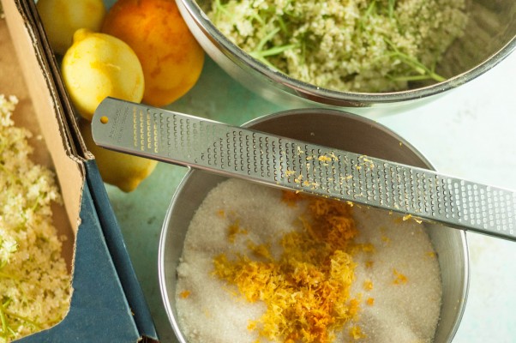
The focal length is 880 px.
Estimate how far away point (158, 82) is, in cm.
60.2
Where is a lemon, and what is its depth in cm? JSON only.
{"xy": [100, 71], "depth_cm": 56.1}
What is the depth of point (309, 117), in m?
0.58
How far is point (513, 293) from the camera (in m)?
0.64
